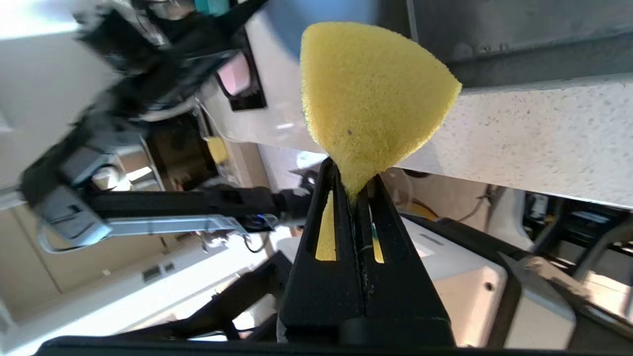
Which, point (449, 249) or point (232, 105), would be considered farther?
point (232, 105)

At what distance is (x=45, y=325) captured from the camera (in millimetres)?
3252

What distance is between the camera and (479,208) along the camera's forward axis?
1156 millimetres

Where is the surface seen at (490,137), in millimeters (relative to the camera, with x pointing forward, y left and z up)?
(326, -179, 43)

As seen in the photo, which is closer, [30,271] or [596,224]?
[596,224]

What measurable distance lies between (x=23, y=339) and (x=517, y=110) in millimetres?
4503

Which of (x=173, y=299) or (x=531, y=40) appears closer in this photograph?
(x=531, y=40)

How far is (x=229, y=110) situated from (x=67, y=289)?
12.811 ft

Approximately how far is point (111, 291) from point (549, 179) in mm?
4336

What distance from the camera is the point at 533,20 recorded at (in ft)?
1.34

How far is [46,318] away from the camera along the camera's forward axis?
3349 millimetres

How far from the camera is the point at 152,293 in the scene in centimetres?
350.6

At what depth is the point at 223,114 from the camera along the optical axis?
4.030 feet

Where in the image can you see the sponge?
(371, 93)

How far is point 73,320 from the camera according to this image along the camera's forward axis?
3.23m

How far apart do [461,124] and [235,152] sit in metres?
1.22

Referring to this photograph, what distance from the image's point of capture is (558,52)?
395 mm

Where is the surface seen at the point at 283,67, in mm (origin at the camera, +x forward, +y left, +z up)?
(681, 72, 240)
